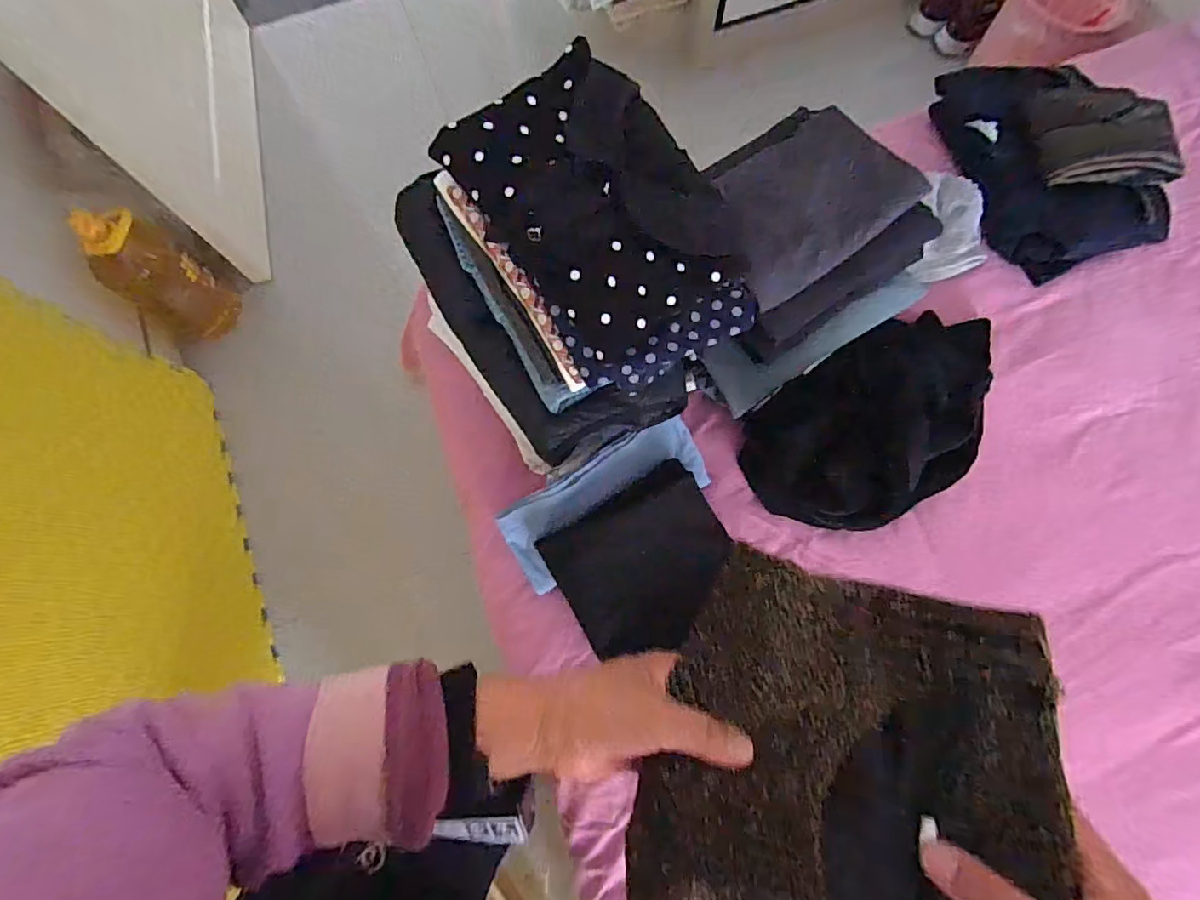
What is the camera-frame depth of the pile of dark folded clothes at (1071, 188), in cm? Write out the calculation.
Edges: (934, 131), (1174, 131)
Physical span across the view ≈ 35.4 cm
Apparent span = 1174 − 934 = 240 px
Focal length ≈ 550 px
Depth = focal length × physical span ÷ apparent span = 550 × 35.4 ÷ 240 = 81.1 cm
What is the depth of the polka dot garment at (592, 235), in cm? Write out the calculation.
Edges: (512, 88), (690, 359)
Physical span across the view ≈ 29.8 cm
Apparent span = √((690 − 512)² + (359 − 88)²) = 324 px
Depth = focal length × physical span ÷ apparent span = 550 × 29.8 ÷ 324 = 50.6 cm
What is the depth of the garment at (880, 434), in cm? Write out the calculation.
Edges: (743, 474), (991, 324)
Physical span across the view ≈ 36.0 cm
Apparent span = √((991 − 743)² + (474 − 324)²) = 290 px
Depth = focal length × physical span ÷ apparent span = 550 × 36.0 ÷ 290 = 68.3 cm
